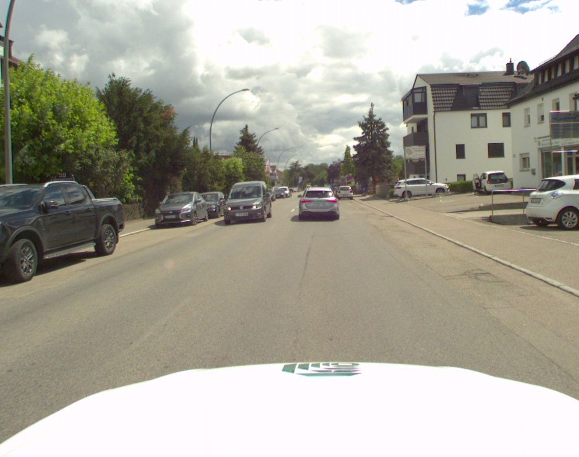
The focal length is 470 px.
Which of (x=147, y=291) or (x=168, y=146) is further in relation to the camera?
(x=168, y=146)

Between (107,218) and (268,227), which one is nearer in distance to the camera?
(107,218)

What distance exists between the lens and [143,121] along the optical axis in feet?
82.6

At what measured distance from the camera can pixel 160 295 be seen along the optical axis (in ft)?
23.2

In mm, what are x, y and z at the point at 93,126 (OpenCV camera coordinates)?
(-8339, -4351, 20408)

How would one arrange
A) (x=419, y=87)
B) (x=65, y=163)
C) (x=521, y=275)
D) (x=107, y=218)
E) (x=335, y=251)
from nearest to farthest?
1. (x=521, y=275)
2. (x=335, y=251)
3. (x=107, y=218)
4. (x=65, y=163)
5. (x=419, y=87)

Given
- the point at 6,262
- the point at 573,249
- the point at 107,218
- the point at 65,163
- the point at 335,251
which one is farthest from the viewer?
the point at 65,163

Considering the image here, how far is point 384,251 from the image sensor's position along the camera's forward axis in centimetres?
1069

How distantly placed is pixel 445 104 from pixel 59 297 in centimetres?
4148

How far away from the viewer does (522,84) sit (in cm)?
4240

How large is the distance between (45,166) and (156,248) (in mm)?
8724

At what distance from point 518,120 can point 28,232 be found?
35744 millimetres

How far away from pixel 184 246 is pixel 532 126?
97.5ft

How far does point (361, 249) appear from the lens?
449 inches

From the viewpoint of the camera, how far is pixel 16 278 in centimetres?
872

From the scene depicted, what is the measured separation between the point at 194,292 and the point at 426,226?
1108cm

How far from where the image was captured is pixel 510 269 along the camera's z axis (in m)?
8.21

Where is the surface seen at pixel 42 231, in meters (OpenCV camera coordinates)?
(-4.64, 0.03, 9.23)

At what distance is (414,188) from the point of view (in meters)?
36.4

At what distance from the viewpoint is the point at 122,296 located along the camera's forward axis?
707cm

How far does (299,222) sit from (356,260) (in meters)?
10.2

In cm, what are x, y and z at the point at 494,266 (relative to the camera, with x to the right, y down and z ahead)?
(374, 68, 848)

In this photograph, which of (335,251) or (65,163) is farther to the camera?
(65,163)
